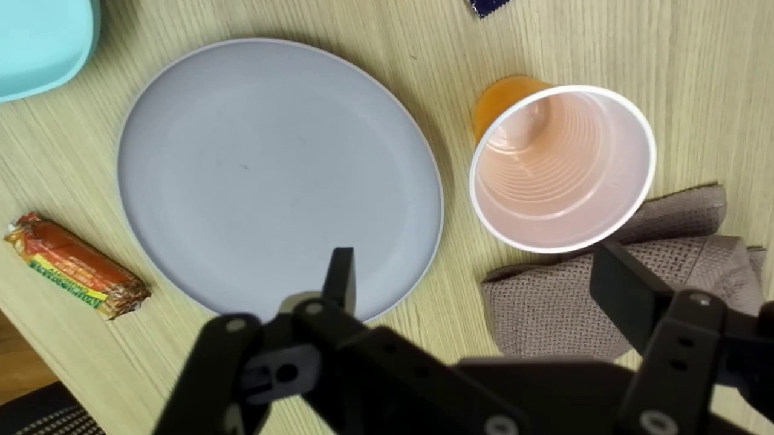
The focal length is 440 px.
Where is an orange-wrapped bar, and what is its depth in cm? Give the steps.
Position in the image: (78, 266)
Endpoints: (61, 287), (90, 245)
Apparent size = √((90 − 61)² + (287 − 245)²) = 51 px
Real size ≈ 4.4 cm
Distance = focal length × real size / apparent size = 440 × 4.4 / 51 = 38.0 cm
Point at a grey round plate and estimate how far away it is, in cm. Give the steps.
Position in the image: (278, 176)
Endpoints: (117, 175), (441, 183)
Apparent size = √((441 − 117)² + (183 − 175)²) = 324 px
Real size ≈ 26.6 cm
Distance = focal length × real size / apparent size = 440 × 26.6 / 324 = 36.1 cm
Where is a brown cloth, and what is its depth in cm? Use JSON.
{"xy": [556, 301], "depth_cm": 38.2}
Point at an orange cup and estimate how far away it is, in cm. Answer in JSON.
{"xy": [508, 106], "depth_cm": 21.9}
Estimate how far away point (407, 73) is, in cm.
32.2
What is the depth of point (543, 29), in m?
0.302
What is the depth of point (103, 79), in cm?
33.7
